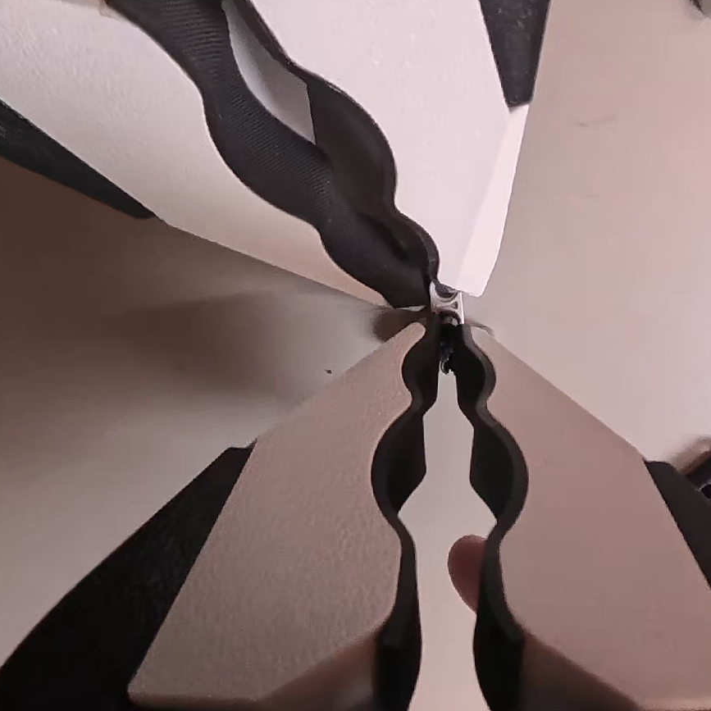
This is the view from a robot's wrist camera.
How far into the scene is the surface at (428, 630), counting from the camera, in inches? Depth: 7.9 inches.
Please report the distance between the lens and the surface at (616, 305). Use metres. Somewhere near 0.156 metres.
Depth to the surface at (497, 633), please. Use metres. I'd say 0.069 metres.
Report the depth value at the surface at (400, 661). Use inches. Looks like 2.8 inches.
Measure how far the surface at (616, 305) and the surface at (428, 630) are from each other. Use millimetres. approx 117 millimetres
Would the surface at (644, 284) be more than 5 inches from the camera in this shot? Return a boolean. true
